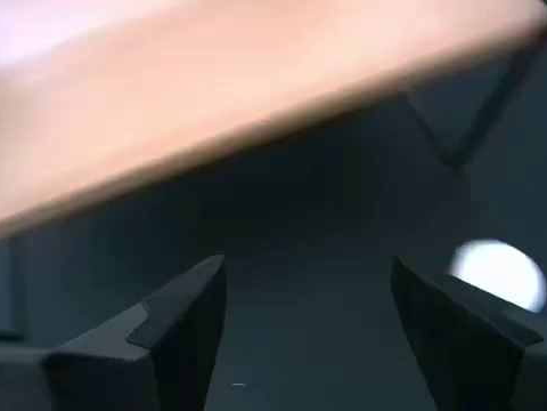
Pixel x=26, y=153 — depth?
7.3 inches
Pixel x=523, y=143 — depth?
12.7 inches
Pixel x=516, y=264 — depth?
8.5 inches
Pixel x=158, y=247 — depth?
12.4 inches
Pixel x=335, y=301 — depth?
11.1 inches
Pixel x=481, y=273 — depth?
8.5 inches
